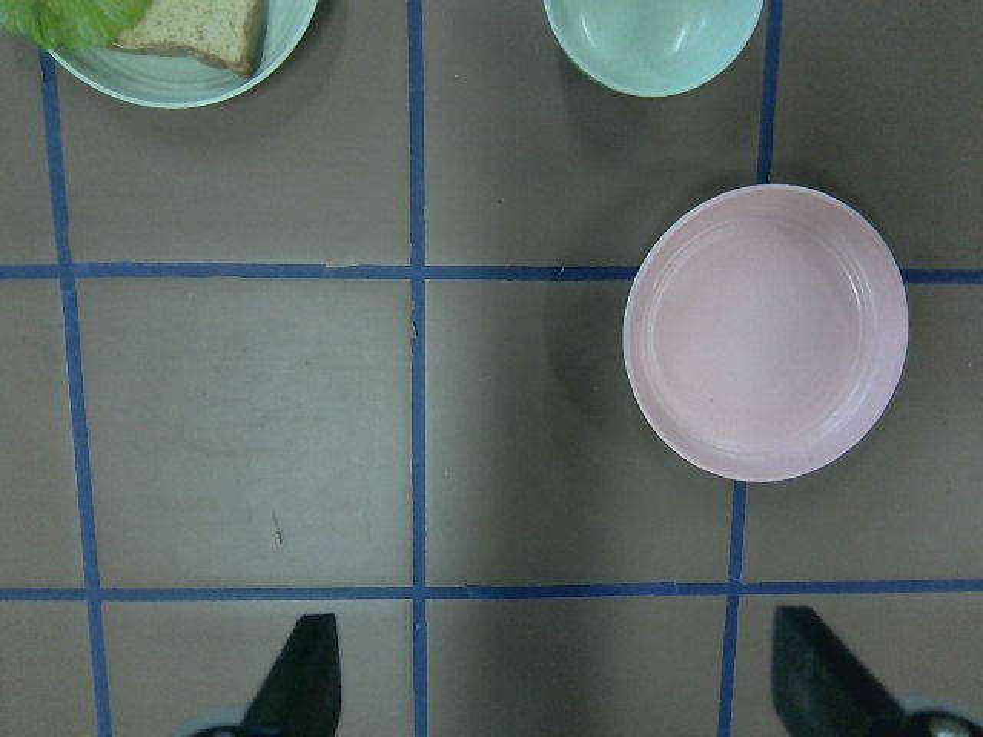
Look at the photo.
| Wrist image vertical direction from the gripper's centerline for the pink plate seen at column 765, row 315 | up |
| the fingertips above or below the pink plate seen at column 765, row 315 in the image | below |
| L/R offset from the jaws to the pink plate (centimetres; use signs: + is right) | +18 |
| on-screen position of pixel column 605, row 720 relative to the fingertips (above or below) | below |
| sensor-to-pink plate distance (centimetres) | 51 |
